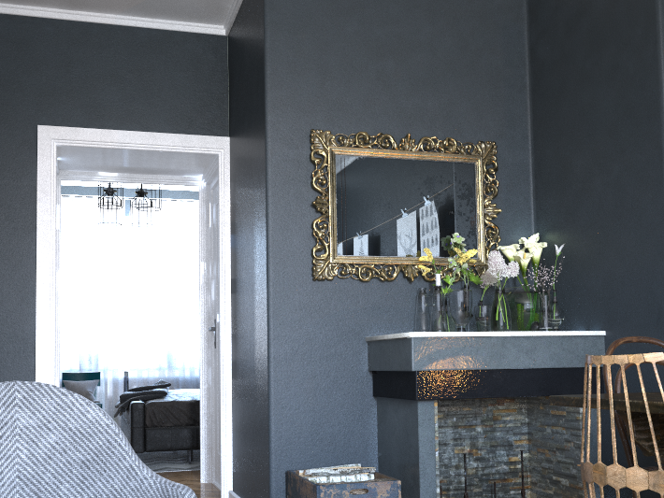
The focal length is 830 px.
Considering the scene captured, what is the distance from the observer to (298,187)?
4.22 m

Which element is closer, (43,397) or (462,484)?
(43,397)

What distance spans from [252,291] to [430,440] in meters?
1.35

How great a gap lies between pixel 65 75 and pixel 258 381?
2272 mm

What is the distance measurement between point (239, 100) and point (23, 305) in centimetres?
174

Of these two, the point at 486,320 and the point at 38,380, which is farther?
the point at 38,380

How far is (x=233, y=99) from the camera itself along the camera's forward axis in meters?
5.18

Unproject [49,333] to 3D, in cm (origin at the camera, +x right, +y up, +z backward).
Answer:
(-164, -49, -482)

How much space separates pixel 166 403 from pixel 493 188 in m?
3.59

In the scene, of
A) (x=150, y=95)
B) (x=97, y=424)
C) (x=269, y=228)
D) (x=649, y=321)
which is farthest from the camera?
(x=150, y=95)

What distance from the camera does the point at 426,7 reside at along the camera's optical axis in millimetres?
4563

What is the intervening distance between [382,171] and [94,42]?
6.86ft

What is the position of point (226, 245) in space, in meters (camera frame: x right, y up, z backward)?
(-0.65, 0.02, -5.19)

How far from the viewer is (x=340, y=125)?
14.2 ft

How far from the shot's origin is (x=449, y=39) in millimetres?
4577

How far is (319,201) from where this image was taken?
13.8 ft

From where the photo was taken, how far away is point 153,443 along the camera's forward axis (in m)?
6.59

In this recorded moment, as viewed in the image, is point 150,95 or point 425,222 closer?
point 425,222

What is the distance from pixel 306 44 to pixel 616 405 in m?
2.71

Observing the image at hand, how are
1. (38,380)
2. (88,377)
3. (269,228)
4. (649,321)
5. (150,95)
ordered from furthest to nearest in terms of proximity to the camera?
(88,377) > (150,95) > (38,380) > (269,228) > (649,321)

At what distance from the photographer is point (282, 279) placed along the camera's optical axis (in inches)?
162

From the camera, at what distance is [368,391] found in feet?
13.7

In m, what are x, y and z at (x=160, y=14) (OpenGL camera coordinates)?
(-1.05, 1.44, -5.21)
